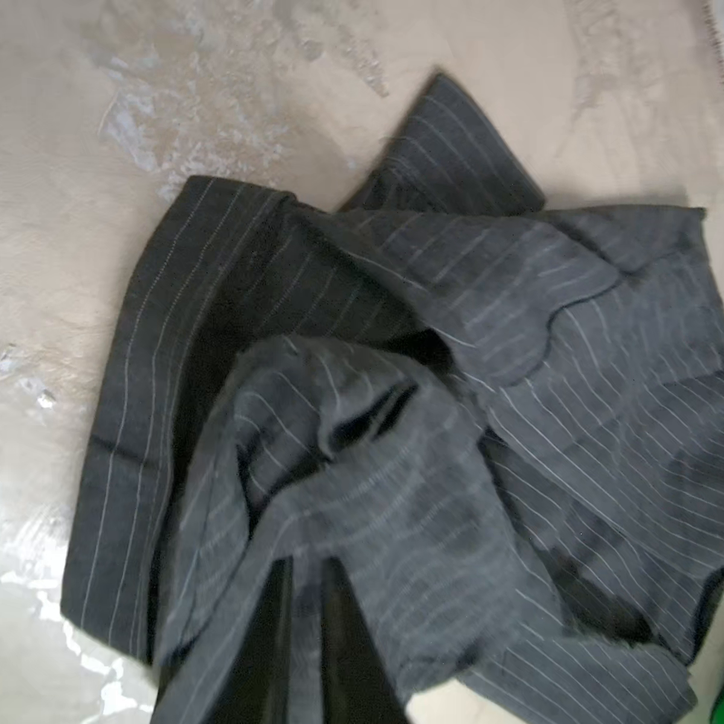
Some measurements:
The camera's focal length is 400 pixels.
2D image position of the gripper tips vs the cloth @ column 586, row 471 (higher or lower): lower
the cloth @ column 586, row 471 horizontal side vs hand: right
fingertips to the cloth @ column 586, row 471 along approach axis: 13.3 centimetres
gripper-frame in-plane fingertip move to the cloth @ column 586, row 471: 18.0 centimetres right, 9.2 centimetres down
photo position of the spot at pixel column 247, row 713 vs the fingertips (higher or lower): lower
